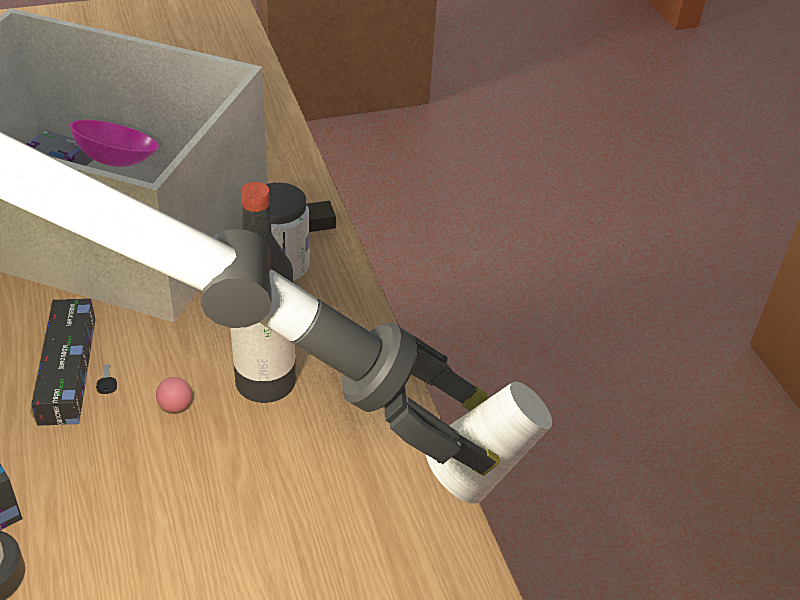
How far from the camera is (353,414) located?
1302 mm

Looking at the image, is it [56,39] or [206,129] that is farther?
[56,39]

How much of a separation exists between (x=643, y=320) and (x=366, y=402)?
6.084 feet

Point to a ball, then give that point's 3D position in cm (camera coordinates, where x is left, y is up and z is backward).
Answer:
(173, 394), at (27.0, -11.3, -126.2)

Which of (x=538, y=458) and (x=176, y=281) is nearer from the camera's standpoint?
(x=176, y=281)

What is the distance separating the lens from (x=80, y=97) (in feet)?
5.24

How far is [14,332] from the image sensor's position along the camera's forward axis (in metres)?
1.37

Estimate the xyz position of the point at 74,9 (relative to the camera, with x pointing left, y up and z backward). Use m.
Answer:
(0.609, 0.544, -1.983)

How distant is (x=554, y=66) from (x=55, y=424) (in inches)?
103.66

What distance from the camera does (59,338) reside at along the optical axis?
1316 millimetres

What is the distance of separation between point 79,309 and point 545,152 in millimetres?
2068

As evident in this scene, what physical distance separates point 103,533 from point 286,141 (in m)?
0.76

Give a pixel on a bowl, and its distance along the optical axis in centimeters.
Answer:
(114,139), 151.3 centimeters

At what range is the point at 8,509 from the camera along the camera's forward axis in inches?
45.12

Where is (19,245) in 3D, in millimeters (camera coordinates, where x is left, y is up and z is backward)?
(504, 72, -1404)

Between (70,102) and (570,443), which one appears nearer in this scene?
(70,102)

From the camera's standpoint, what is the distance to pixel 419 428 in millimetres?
924

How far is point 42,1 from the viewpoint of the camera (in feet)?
12.12

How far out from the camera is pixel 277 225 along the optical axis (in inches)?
54.85
